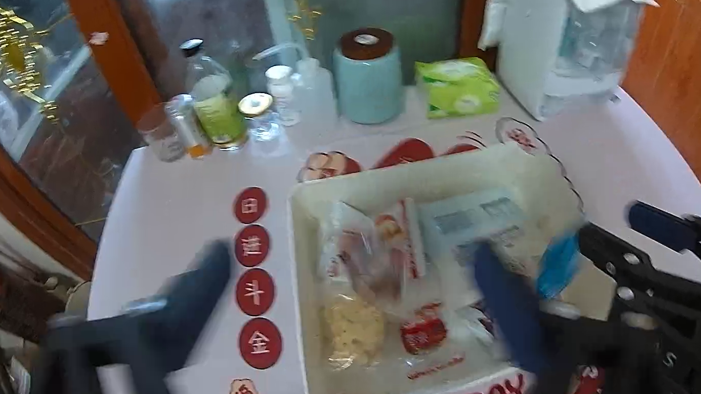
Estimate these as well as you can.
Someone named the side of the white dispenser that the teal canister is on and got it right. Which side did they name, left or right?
left
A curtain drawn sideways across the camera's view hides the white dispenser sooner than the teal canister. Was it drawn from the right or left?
right
